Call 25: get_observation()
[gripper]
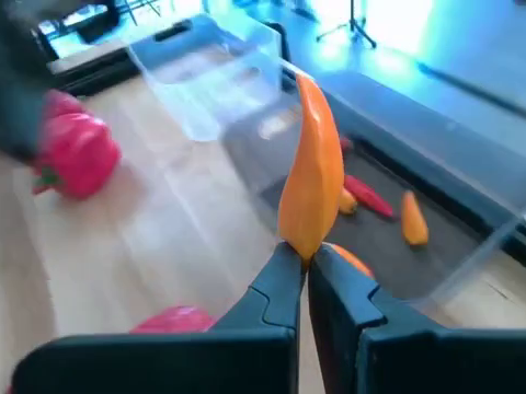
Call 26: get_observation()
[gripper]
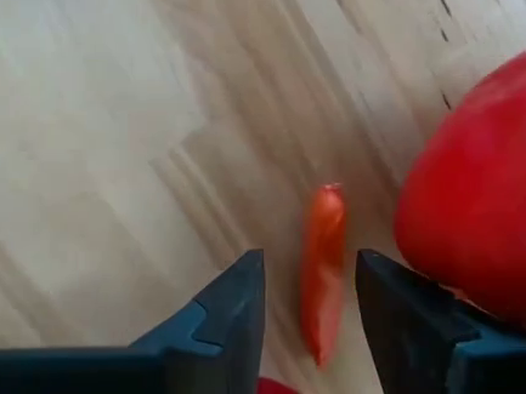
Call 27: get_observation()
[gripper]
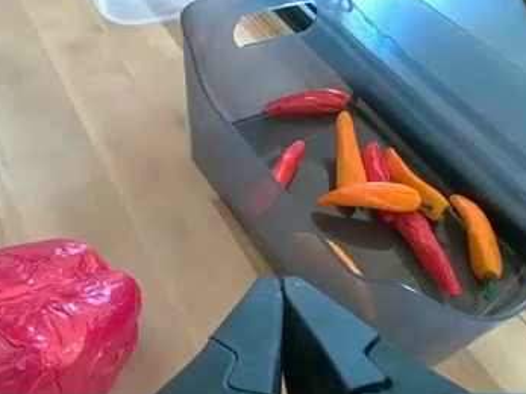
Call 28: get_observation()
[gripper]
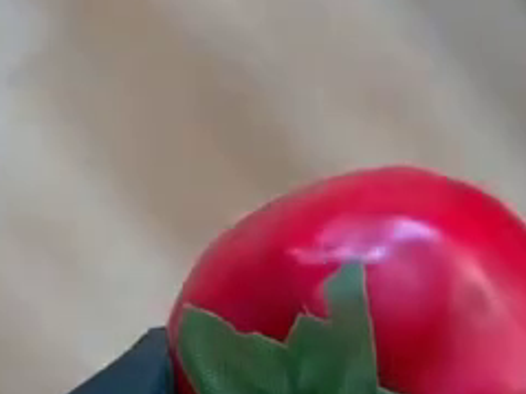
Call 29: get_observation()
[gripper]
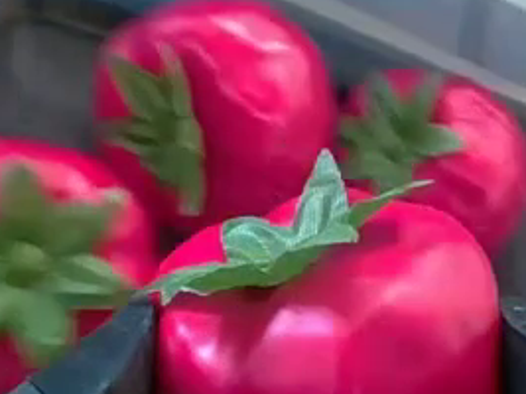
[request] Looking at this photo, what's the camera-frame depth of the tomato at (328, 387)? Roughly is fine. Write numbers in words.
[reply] eight centimetres
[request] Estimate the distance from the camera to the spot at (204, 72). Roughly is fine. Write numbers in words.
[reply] seventeen centimetres
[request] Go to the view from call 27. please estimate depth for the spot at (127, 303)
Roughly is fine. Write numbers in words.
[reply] seventeen centimetres
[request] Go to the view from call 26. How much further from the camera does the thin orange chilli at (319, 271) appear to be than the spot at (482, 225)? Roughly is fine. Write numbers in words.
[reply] five centimetres
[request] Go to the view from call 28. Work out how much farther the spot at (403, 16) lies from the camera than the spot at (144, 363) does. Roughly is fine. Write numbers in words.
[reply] seventeen centimetres
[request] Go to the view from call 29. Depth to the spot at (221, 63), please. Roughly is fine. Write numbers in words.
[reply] seventeen centimetres
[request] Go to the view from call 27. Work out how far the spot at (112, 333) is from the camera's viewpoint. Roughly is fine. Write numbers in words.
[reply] sixteen centimetres
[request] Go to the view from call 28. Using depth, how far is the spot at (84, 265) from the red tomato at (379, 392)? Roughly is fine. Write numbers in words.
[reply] eighteen centimetres
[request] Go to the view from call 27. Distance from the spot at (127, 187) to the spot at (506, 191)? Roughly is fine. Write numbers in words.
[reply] twenty-one centimetres
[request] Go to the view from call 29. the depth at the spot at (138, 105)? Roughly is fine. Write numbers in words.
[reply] seventeen centimetres
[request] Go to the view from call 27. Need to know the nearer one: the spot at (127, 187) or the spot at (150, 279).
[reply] the spot at (150, 279)
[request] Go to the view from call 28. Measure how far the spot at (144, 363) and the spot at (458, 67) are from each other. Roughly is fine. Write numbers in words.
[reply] twenty-one centimetres
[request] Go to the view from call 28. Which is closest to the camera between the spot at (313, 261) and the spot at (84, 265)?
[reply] the spot at (313, 261)
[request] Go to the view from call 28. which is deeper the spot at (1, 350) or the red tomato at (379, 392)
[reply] the spot at (1, 350)
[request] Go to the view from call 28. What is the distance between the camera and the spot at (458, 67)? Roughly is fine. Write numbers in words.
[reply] twenty-six centimetres
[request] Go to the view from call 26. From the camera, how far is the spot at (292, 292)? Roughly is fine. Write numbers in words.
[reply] twelve centimetres
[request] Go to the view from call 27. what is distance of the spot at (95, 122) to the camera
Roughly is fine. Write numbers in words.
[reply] twenty-nine centimetres
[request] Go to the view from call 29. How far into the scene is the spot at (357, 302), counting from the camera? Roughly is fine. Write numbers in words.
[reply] nine centimetres
